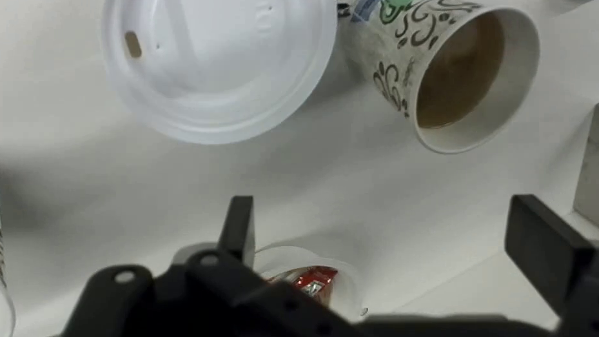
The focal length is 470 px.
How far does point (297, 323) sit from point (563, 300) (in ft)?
0.29

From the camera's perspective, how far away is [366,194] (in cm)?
44.1

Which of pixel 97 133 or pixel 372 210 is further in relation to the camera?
pixel 372 210

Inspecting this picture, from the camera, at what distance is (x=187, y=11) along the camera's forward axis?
236 mm

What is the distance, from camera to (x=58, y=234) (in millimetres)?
331

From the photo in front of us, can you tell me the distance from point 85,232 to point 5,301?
13.6 cm

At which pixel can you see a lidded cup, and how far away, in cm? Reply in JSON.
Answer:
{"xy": [220, 31], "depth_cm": 24.4}

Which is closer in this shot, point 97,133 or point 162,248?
point 97,133

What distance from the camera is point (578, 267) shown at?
0.12 metres

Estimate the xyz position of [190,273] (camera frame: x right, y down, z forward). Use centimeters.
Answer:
(-2.6, 2.4, 11.1)

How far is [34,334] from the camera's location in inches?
14.59

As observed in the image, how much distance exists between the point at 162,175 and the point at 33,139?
8.6cm

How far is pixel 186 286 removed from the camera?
4.45 inches

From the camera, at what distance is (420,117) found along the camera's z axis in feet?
1.01

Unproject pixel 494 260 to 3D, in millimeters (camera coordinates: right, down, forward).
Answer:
(248, 117, 611)

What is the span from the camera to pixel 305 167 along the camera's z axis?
39.2 centimetres

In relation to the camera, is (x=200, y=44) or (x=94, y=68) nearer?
(x=200, y=44)

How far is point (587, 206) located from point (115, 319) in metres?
0.64
